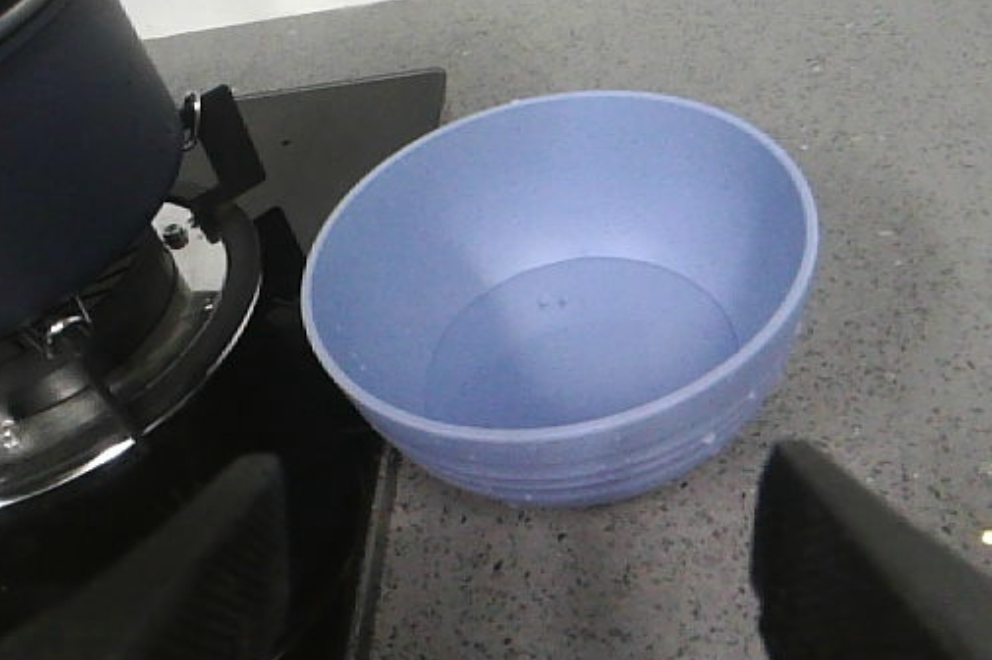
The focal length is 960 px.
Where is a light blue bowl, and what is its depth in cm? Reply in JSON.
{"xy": [552, 299], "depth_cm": 34.5}
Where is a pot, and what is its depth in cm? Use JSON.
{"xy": [38, 132], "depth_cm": 27.9}
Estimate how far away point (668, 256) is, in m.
0.335
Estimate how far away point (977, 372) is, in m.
0.303
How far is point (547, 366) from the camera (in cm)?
32.4
